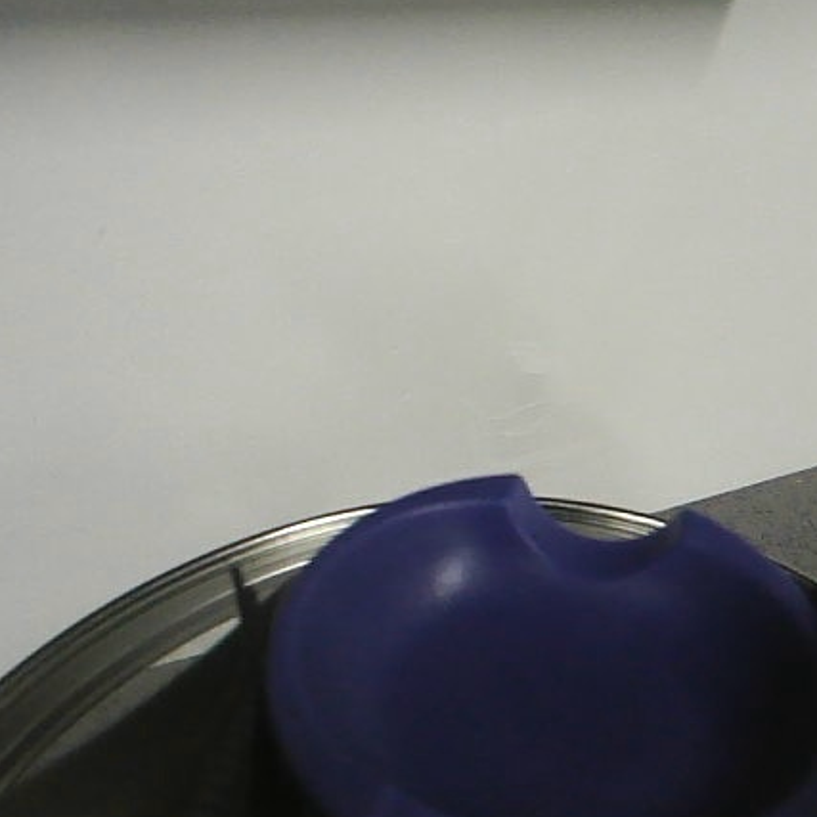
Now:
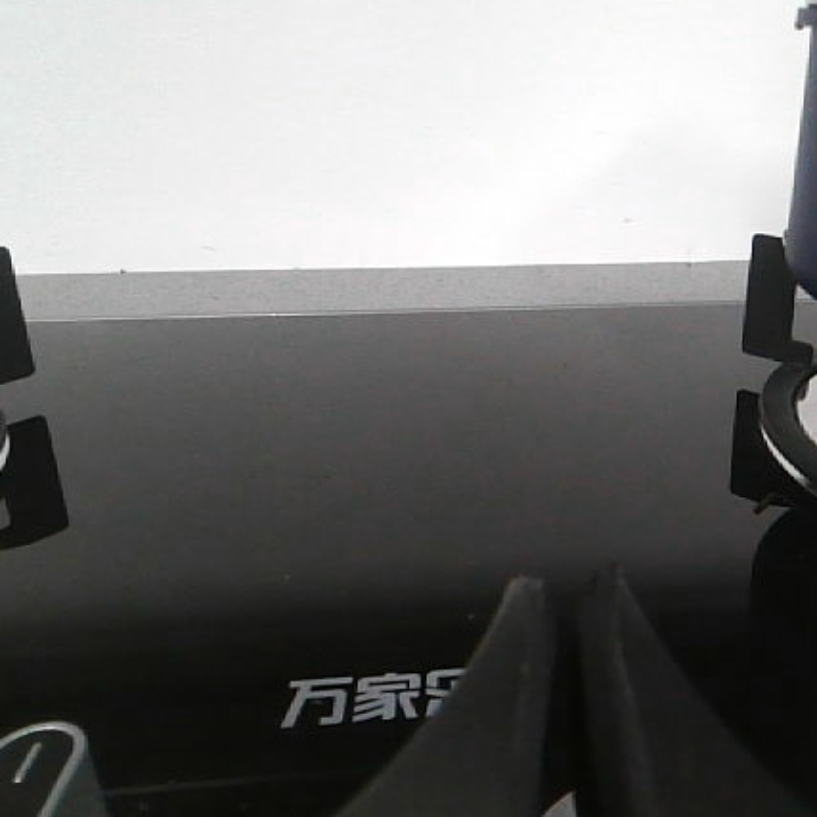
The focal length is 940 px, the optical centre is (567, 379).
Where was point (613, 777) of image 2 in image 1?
on the gripper
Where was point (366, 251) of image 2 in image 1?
out of view
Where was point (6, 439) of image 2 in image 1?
out of view
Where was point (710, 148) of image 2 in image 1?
[202, 512]
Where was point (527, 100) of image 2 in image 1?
out of view
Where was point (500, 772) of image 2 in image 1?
on the gripper
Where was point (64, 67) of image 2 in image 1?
out of view
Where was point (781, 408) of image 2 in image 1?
out of view
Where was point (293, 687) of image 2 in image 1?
out of view
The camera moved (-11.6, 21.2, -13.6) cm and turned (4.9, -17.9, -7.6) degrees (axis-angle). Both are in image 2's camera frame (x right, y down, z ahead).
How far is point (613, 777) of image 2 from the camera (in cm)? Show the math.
Match in image 1: it moves with the camera, so can't triangulate
Depth by eye ≈ 7.2 cm
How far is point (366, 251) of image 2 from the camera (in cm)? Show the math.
Match in image 1: out of view, so can't triangulate
Depth by eye ≈ 54.9 cm
